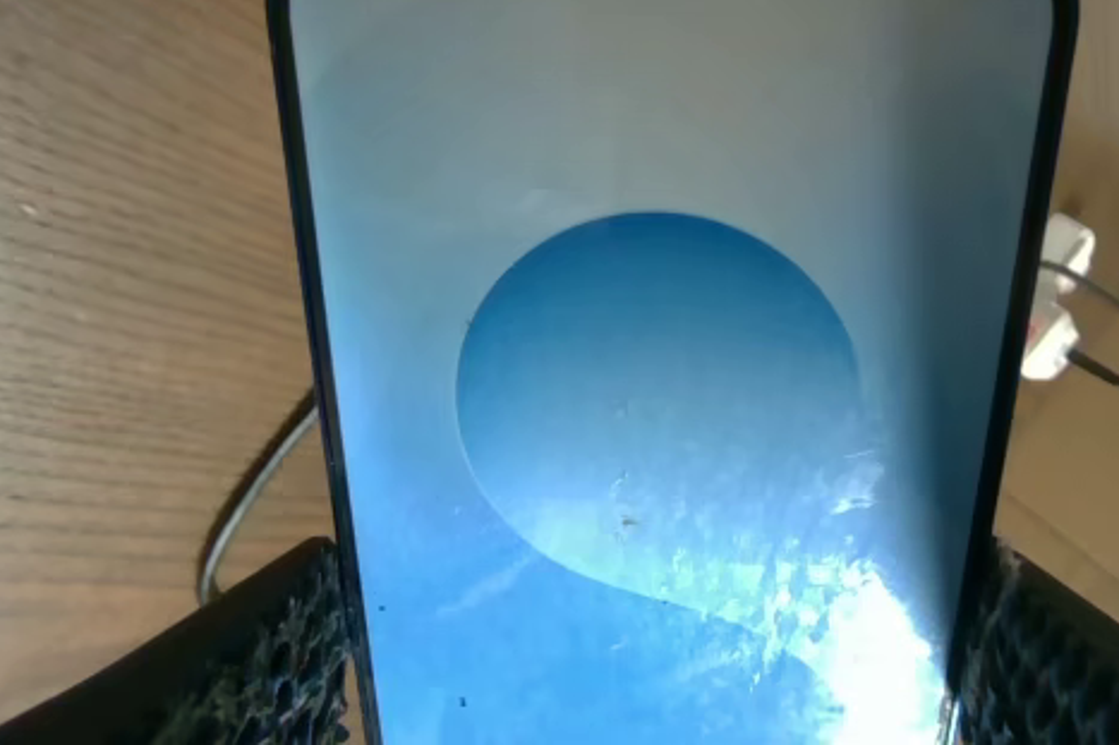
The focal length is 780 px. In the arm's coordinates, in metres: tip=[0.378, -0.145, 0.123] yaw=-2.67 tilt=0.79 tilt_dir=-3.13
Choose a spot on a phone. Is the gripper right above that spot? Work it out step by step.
Phone: pixel (674, 123)
Where the gripper would land: (664, 590)
Gap right in the image ≈ 0.012 m
Gap up in the image ≈ 0.053 m
Image right, in the arm's axes = (cos(yaw), sin(yaw)) = (cos(-2.67), sin(-2.67)) = (-0.891, -0.454)
Image up, in the arm's axes = (-sin(yaw), cos(yaw)) = (0.454, -0.891)
Move = gap right * image right + gap up * image up = 0.012 * (-0.891, -0.454) + 0.053 * (0.454, -0.891) = (0.013, -0.053) m
New position = tip + move = (0.378, -0.145) + (0.013, -0.053) = (0.391, -0.198) m
Length of the move = sqrt(0.013^2 + (-0.053)^2) = 0.055 m
Lined up (within 0.02 m)? 0.055 >= 0.02, so no
